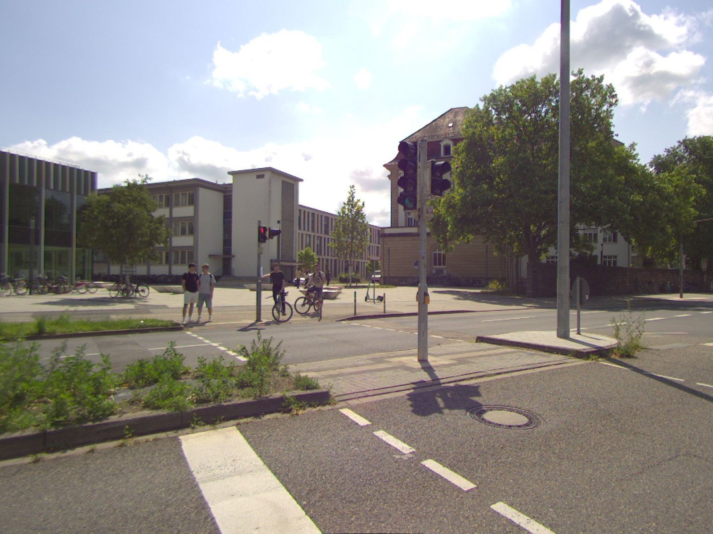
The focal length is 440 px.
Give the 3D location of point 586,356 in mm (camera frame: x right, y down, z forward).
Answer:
(3804, 1423, 7090)

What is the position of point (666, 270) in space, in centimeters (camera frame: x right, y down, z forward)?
(3079, 37, 4225)

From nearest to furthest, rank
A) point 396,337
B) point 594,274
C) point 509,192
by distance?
point 396,337 → point 509,192 → point 594,274

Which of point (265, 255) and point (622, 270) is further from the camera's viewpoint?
point (265, 255)

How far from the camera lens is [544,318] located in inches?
556

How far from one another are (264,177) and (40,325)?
1621 inches

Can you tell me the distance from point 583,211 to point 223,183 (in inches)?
1572

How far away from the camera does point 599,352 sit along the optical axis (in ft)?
24.3

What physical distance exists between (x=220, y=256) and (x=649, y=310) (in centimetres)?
4603

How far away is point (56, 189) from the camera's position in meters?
38.7

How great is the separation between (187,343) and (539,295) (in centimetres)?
2415

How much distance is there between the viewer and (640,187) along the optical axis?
28.6m

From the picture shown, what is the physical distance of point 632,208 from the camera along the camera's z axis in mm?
27314

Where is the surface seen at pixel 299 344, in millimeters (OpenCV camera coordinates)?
(-1132, 1503, 8863)

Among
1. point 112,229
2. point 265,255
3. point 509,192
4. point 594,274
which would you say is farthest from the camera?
point 265,255

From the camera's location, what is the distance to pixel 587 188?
26695 millimetres

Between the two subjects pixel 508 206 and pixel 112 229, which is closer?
pixel 112 229

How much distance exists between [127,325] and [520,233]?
2807 centimetres

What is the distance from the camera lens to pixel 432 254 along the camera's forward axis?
54664 mm

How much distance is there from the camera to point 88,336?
34.8 feet

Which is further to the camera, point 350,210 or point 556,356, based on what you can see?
point 350,210

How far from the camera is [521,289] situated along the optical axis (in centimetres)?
3176

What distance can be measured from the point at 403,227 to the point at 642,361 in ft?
151
